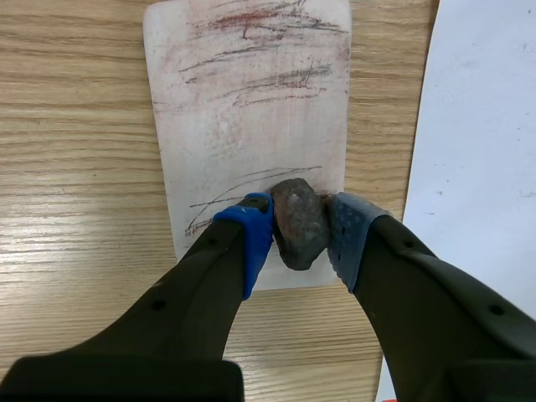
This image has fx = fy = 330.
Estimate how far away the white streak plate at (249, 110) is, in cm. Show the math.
True size ≈ 5.8 cm
Edge pixels: (157, 128), (347, 128)
Size in the image = 347 - 157 = 190 px
Distance from the camera = focal length · true size / size in the image = 330 · 5.8 / 190 = 10.1 cm
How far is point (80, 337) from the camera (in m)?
0.14
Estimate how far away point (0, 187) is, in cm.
11.3
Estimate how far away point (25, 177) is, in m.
0.11
